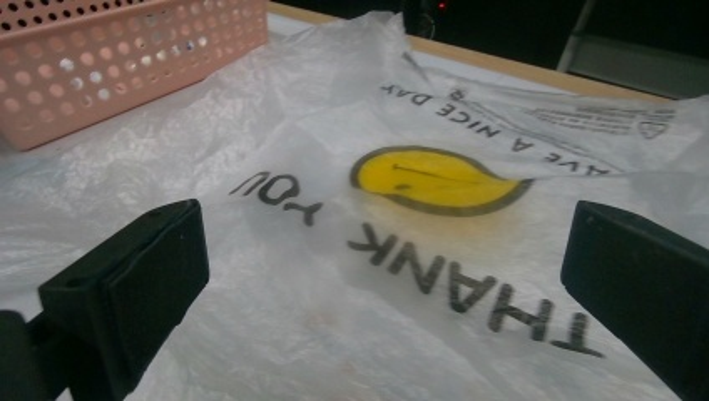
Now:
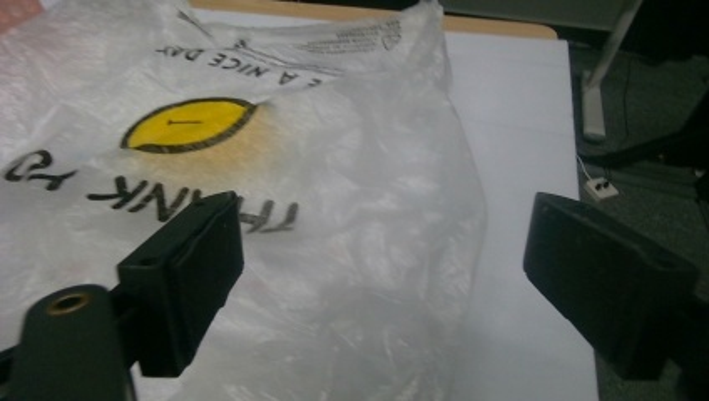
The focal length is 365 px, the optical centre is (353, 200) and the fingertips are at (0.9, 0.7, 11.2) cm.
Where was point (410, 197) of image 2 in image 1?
out of view
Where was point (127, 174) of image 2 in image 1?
[376, 223]
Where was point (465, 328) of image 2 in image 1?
out of view
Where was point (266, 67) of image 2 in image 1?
[497, 128]
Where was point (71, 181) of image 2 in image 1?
[321, 217]
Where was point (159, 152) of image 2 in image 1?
[411, 207]
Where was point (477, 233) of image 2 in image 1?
out of view
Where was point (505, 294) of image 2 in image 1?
out of view
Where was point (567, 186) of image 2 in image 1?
out of view
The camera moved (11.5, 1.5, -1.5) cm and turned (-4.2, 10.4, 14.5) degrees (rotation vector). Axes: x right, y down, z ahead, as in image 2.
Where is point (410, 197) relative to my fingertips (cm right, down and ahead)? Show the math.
Same point in image 1: out of view, so can't triangulate
Depth by eye: about 20.6 cm
Right of the camera = (x - centre x) * depth / focal length = (410 - 353) * 20.6 / 365 = 3.2 cm
Down from the camera = (y - centre y) * depth / focal length = (197 - 200) * 20.6 / 365 = -0.2 cm
From the fingertips = (right, down, depth) - fingertips = (3.2, -0.2, 20.6) - (0.9, 0.7, 11.2) = (2.3, -0.9, 9.4) cm
If I closed now, would that point be between the fingertips? no
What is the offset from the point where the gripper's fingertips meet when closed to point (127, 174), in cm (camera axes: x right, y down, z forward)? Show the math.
Same point in image 1: (376, 223)
Lens distortion: small
With the camera's turn undone = (376, 223) rotated by (4.2, -10.4, -14.5) degrees = (312, 198)
Disparity in x = 312 - 127 = 185 px
Pixels from centre = 312 - 353 = -41 px
Depth = (focal length * move right - pixels from centre * move ahead) / disparity = (365 * 11.5 - (-41) * (-1.5)) / 185 = (4197.5 - 61.5) / 185 = 4136 / 185 = 22.4 cm
Right of the camera = (x - centre x) * depth / focal length = (127 - 353) * 22.4 / 365 = -13.9 cm
Down from the camera = (y - centre y) * depth / focal length = (174 - 200) * 22.4 / 365 = -1.6 cm
From the fingertips = (right, down, depth) - fingertips = (-13.9, -1.6, 22.4) - (0.9, 0.7, 11.2) = (-14.8, -2.3, 11.2) cm
If I closed now, would that point be between the fingertips? no
